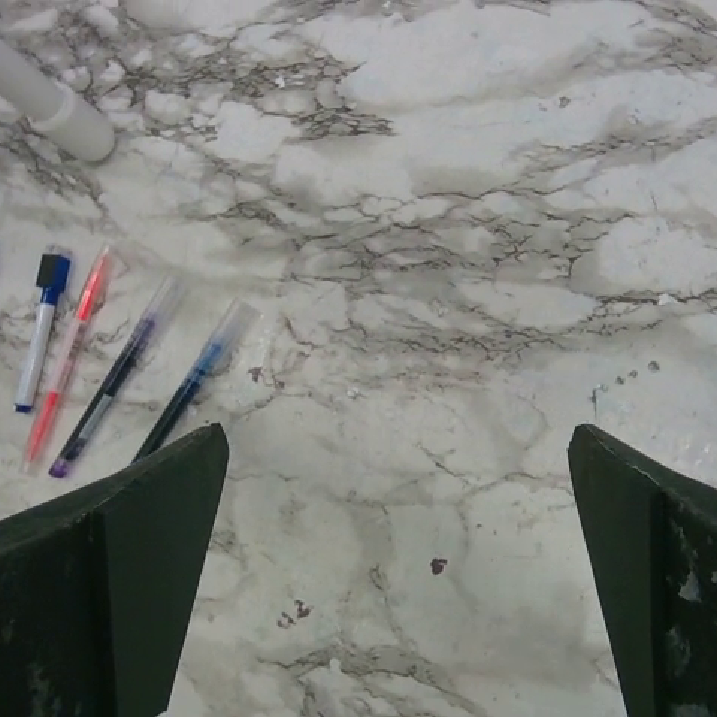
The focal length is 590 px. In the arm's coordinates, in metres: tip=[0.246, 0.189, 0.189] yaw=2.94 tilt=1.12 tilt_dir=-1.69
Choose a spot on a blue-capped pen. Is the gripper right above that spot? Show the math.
Blue-capped pen: pixel (57, 262)
Where the gripper would land: (468, 474)
Error right in the image ≈ -0.261 m
Error up in the image ≈ 0.140 m
Image right, in the arm's axes = (cos(yaw), sin(yaw)) = (cos(2.94), sin(2.94)) = (-0.980, 0.200)
Image up, in the arm's axes = (-sin(yaw), cos(yaw)) = (-0.200, -0.980)
Move = error right × image right + error up × image up = -0.261 × (-0.980, 0.200) + 0.140 × (-0.200, -0.980) = (0.228, -0.189) m
Target = tip + move = (0.246, 0.189) + (0.228, -0.189) = (0.474, 0.000) m
Length of the move = √(0.228² + (-0.189)²) = 0.296 m
Lined up (within 0.02 m)? 0.296 ≥ 0.02, so no
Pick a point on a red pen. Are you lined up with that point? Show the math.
Red pen: pixel (96, 283)
Where the gripper would land: (468, 474)
Error right in the image ≈ -0.235 m
Error up in the image ≈ 0.126 m
Image right, in the arm's axes = (cos(yaw), sin(yaw)) = (cos(2.94), sin(2.94)) = (-0.980, 0.200)
Image up, in the arm's axes = (-sin(yaw), cos(yaw)) = (-0.200, -0.980)
Move = error right × image right + error up × image up = -0.235 × (-0.980, 0.200) + 0.126 × (-0.200, -0.980) = (0.205, -0.170) m
Target = tip + move = (0.246, 0.189) + (0.205, -0.170) = (0.451, 0.019) m
Length of the move = √(0.205² + (-0.170)²) = 0.266 m
Lined up (within 0.02 m)? 0.266 ≥ 0.02, so no
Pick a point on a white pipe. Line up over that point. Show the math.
White pipe: pixel (60, 115)
Where the gripper would land: (468, 474)
Error right in the image ≈ -0.234 m
Error up in the image ≈ 0.216 m
Image right, in the arm's axes = (cos(yaw), sin(yaw)) = (cos(2.94), sin(2.94)) = (-0.980, 0.200)
Image up, in the arm's axes = (-sin(yaw), cos(yaw)) = (-0.200, -0.980)
Move = error right × image right + error up × image up = -0.234 × (-0.980, 0.200) + 0.216 × (-0.200, -0.980) = (0.186, -0.258) m
Target = tip + move = (0.246, 0.189) + (0.186, -0.258) = (0.432, -0.069) m
Length of the move = √(0.186² + (-0.258)²) = 0.318 m
Lined up already (within 0.02 m)? 0.318 ≥ 0.02, so no
